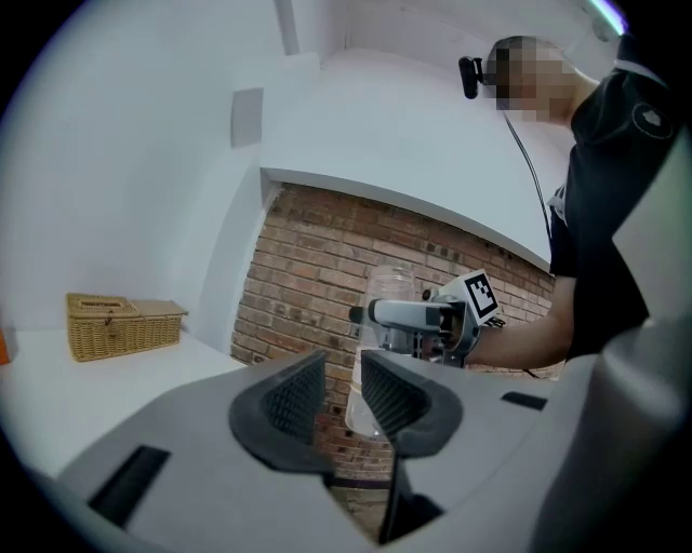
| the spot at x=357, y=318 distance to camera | 21.7 cm |
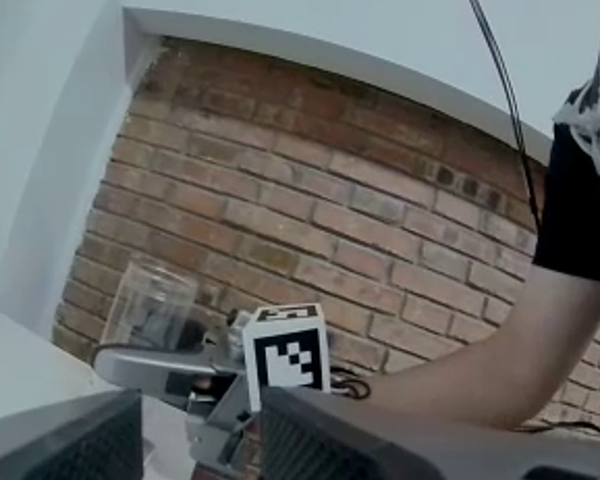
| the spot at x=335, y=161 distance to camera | 66.2 cm |
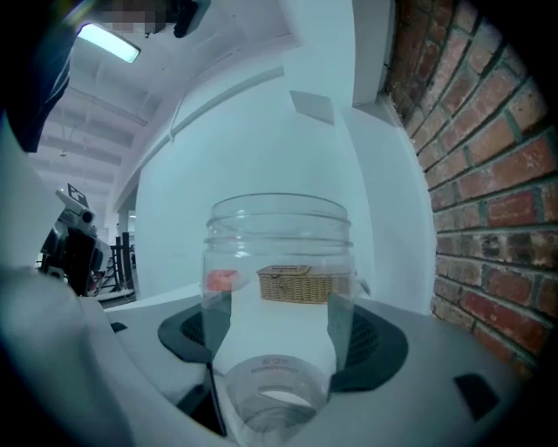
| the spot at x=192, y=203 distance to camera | 78.9 cm |
